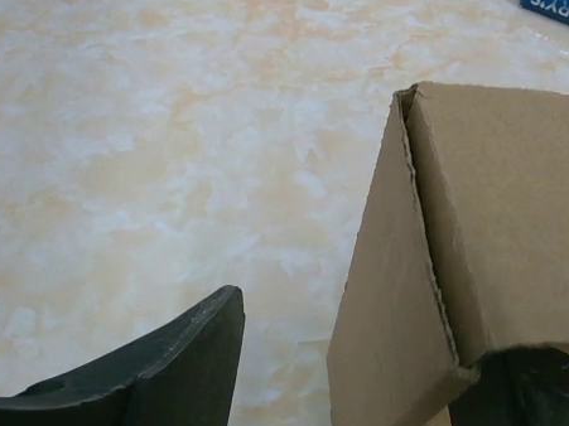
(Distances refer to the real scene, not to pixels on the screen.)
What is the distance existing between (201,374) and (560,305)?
2.88 inches

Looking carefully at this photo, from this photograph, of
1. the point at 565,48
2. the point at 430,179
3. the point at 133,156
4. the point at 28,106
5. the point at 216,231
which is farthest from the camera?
the point at 565,48

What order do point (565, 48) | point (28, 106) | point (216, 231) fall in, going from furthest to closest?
point (565, 48), point (28, 106), point (216, 231)

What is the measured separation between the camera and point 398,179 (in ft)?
0.379

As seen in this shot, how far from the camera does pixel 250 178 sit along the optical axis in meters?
0.323

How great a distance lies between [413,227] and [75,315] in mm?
219

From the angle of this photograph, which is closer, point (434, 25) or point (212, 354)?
point (212, 354)

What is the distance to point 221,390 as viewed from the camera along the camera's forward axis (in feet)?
0.407

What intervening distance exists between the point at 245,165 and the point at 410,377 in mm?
236

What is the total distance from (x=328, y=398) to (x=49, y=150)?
0.238m

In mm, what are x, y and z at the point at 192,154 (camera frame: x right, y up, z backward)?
(-60, 38, -335)

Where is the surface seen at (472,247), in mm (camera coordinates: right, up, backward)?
(34, -6, -86)

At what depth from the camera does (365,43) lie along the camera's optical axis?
1.341 ft

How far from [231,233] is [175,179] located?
0.180 ft

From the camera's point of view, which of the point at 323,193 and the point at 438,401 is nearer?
the point at 438,401

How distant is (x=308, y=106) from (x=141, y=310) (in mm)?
186

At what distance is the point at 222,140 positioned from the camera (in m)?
0.342

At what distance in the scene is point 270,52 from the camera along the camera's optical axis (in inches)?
15.70

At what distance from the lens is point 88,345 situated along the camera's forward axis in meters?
0.258

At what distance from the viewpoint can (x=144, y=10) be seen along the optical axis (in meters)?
0.427

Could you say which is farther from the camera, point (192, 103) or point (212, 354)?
point (192, 103)

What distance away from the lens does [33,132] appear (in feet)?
1.129

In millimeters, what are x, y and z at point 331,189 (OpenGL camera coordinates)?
(31, 15, -318)
